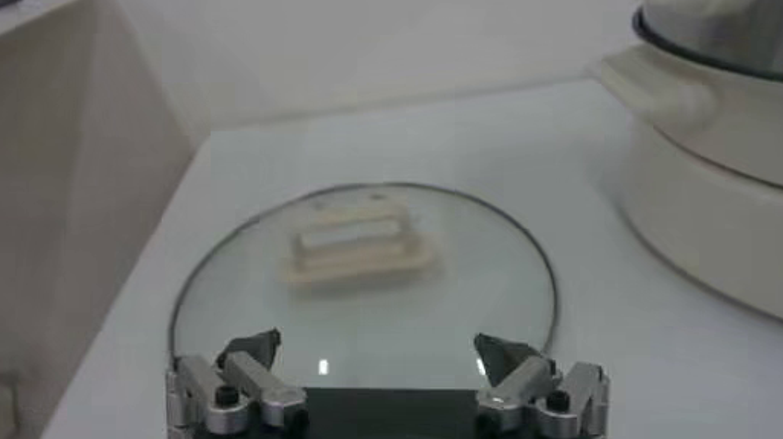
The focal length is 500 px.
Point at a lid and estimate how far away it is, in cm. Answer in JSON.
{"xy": [376, 275], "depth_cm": 38.6}
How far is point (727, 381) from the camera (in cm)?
27.5
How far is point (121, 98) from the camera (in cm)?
65.5
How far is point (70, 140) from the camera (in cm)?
68.8
